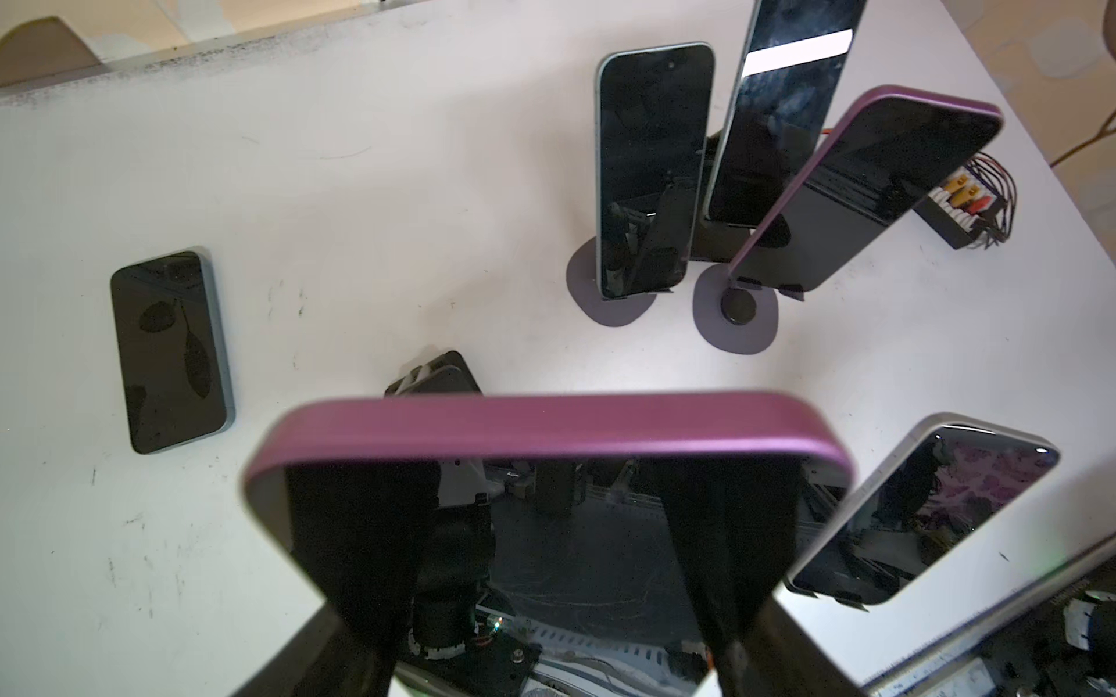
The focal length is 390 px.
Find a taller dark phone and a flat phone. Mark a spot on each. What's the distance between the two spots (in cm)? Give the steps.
Taller dark phone: pixel (779, 109), depth ≈ 27.8 cm
Flat phone: pixel (171, 350), depth ≈ 31.2 cm
Gap in the image plane ≈ 49.6 cm
Depth gap = 31.2 − 27.8 = 3.4 cm
Straight-line distance = √(gap in the image plane² + depth gap²) = √(49.6² + 3.4²) = 49.7 cm
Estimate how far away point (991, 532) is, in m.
0.342
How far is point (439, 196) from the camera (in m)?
0.367
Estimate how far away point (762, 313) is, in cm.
36.6
